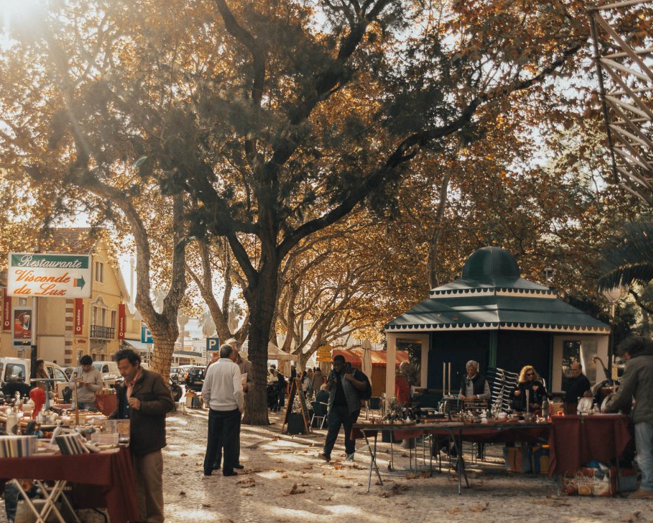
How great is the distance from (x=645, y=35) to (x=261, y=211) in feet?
31.5

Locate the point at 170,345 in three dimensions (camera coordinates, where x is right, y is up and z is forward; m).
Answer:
(-4.64, -2.50, 26.89)

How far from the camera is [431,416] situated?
12.6m

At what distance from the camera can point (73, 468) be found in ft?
23.9

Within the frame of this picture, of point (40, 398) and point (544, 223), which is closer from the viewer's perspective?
point (40, 398)

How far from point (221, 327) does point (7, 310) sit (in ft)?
84.1

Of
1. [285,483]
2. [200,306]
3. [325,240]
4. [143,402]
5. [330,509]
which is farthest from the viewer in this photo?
[200,306]

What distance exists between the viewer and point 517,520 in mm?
9173

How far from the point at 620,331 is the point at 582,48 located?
26.7m

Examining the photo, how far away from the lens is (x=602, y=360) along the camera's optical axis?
62.9ft

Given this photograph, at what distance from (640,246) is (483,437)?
400cm

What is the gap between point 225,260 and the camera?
3156cm

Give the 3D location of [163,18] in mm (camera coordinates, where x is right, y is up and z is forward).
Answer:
(-3520, 5257, 19706)

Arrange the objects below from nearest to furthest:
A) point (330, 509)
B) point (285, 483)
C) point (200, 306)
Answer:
point (330, 509)
point (285, 483)
point (200, 306)

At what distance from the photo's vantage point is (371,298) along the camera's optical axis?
154ft

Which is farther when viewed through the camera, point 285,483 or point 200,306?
point 200,306

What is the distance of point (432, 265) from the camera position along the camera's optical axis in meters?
29.6

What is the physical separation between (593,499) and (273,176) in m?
12.0

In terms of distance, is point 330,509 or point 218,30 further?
point 218,30

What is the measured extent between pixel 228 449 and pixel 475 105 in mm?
10466

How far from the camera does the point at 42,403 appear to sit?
459 inches

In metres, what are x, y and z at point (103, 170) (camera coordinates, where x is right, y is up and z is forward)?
(-4.95, 2.01, 20.13)

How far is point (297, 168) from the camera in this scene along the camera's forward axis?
65.7 ft
